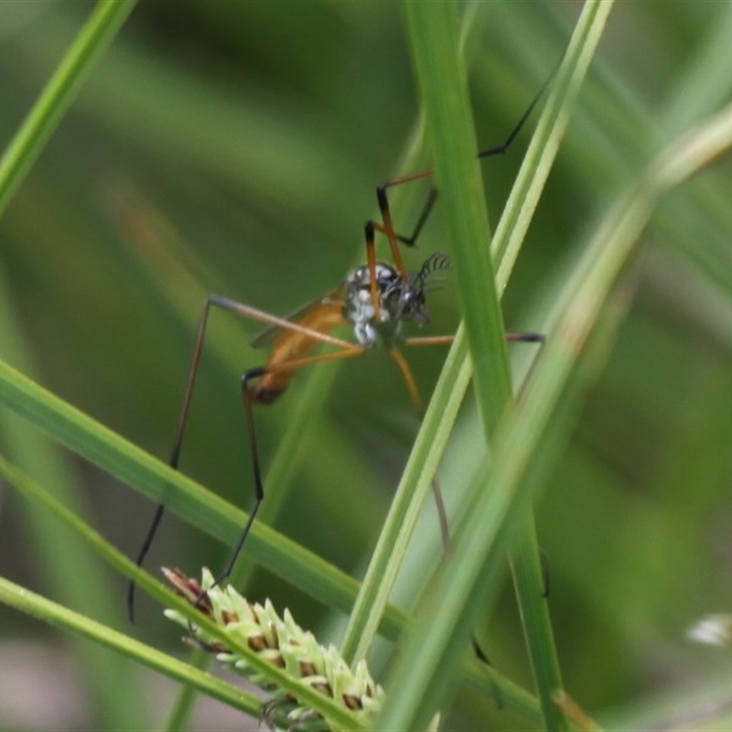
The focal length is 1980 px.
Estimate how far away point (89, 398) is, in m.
0.20
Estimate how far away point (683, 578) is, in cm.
16.7
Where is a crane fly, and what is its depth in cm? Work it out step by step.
Location: (315, 328)
Edge pixels: (127, 608), (543, 86)
Apparent size = sqrt((543 - 127)^2 + (608 - 86)^2) = 667 px
Actual size ≈ 5.0 cm
Depth = focal length * actual size / apparent size = 1980 * 5.0 / 667 = 14.8 cm
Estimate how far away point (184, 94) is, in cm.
20.2
